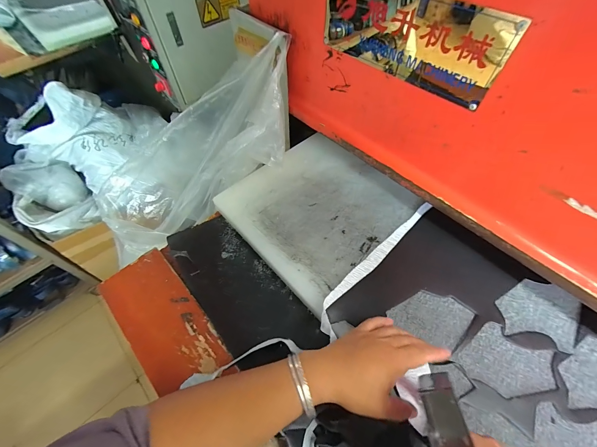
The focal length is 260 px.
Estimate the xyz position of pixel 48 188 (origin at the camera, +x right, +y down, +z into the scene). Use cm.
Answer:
(-95.0, -13.5, 100.2)

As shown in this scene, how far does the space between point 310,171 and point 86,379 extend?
67.41 inches

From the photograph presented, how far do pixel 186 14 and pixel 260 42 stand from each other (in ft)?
1.46

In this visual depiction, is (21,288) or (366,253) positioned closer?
(366,253)

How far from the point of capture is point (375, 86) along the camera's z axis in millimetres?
440

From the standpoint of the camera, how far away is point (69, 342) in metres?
1.33

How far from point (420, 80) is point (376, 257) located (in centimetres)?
28.1

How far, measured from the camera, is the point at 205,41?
2.936 ft

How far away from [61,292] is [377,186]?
1498mm

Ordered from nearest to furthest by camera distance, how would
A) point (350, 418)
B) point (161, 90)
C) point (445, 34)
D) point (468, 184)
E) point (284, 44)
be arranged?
point (445, 34), point (350, 418), point (468, 184), point (284, 44), point (161, 90)

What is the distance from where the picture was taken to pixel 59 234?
0.99 meters

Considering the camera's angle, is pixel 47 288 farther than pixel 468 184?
Yes

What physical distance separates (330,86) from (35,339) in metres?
1.65

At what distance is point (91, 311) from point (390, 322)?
160.5 centimetres

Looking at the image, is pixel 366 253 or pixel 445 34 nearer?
pixel 445 34

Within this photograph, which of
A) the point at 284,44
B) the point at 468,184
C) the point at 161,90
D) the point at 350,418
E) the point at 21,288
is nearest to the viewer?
the point at 350,418

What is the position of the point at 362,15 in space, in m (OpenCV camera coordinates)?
(0.093, -0.304, 0.385)

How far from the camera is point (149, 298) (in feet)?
1.43

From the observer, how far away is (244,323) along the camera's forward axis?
0.43 metres

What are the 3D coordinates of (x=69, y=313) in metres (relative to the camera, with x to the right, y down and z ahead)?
(-1.115, 0.441, 1.285)

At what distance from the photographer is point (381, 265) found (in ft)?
1.49

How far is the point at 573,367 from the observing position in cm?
37.1

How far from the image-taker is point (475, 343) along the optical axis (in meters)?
0.39
